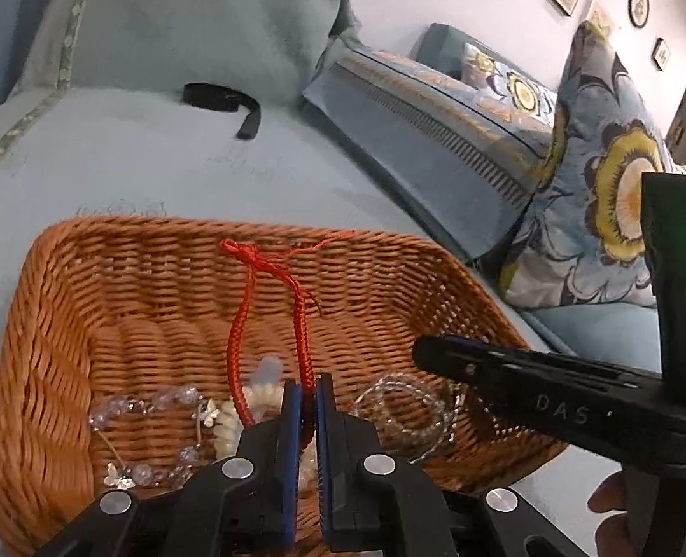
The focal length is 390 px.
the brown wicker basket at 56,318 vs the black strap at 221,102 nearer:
the brown wicker basket
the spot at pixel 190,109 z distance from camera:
708 mm
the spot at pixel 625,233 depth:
402 mm
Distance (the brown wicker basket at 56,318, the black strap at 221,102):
777 mm
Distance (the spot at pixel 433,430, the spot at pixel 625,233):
390 mm
